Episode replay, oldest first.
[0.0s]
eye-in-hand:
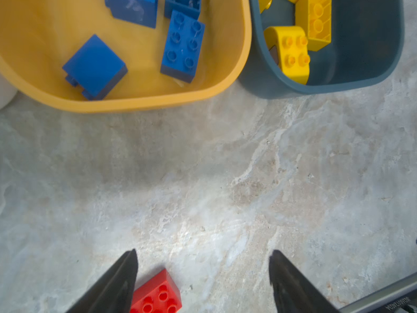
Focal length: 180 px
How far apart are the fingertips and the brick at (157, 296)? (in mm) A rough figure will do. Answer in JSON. {"result_mm": 106}
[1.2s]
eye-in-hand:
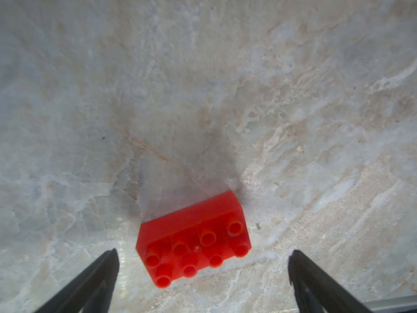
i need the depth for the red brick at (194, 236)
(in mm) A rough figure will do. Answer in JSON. {"result_mm": 102}
